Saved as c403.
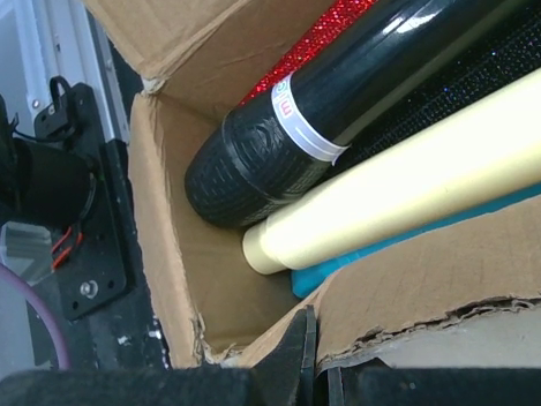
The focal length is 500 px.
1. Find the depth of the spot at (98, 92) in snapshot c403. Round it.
Approx. 18in
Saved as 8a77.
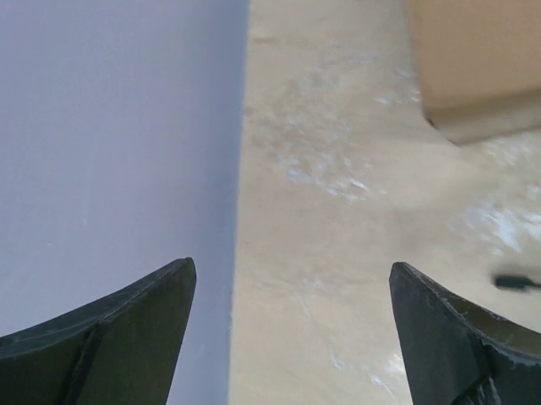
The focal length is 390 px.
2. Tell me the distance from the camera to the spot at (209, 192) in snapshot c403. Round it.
Approx. 8in
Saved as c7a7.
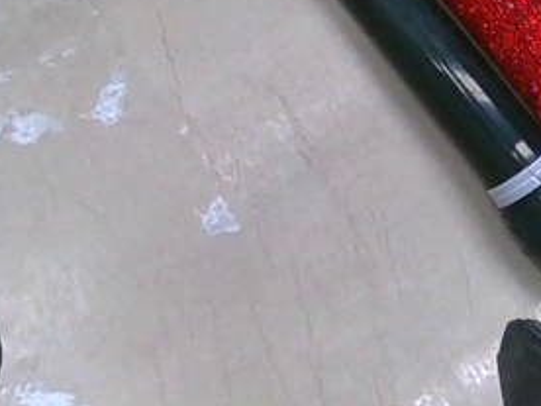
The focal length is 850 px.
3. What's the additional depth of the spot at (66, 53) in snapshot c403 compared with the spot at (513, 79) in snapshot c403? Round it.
Approx. 13in
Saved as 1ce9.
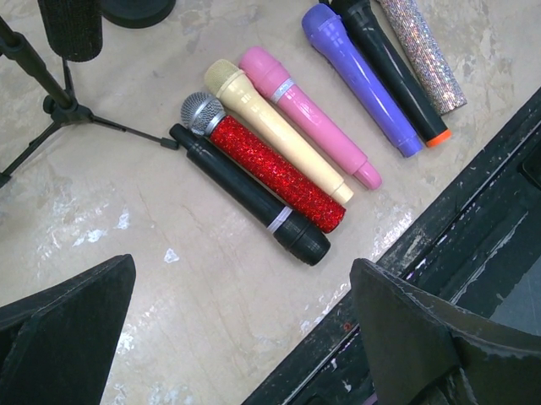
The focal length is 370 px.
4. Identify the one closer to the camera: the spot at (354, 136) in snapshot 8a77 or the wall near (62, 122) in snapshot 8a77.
The wall near (62, 122) in snapshot 8a77
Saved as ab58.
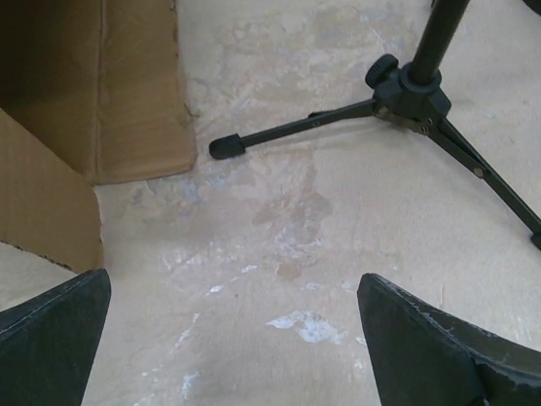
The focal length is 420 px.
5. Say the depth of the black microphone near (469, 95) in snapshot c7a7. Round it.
Approx. 14in
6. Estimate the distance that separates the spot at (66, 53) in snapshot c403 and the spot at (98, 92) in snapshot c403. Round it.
Approx. 3in
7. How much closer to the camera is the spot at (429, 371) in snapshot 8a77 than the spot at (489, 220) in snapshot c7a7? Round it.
12in
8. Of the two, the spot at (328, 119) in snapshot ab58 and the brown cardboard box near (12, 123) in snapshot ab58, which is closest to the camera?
The brown cardboard box near (12, 123) in snapshot ab58
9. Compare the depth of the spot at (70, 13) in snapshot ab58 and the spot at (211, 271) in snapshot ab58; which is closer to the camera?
The spot at (211, 271) in snapshot ab58
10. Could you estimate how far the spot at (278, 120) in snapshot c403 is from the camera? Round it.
Approx. 7in
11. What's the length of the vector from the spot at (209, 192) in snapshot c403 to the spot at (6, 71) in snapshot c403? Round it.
Approx. 17in
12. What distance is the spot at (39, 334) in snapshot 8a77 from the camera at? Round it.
Approx. 3in
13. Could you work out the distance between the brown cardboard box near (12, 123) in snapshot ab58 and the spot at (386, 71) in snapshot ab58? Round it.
Approx. 8in
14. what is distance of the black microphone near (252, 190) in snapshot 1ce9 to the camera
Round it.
Approx. 17in
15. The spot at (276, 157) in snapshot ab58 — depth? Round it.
Approx. 11in
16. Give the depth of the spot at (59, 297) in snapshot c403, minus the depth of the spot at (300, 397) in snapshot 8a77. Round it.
4in
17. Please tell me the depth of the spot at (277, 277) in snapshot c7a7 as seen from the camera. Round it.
Approx. 15in
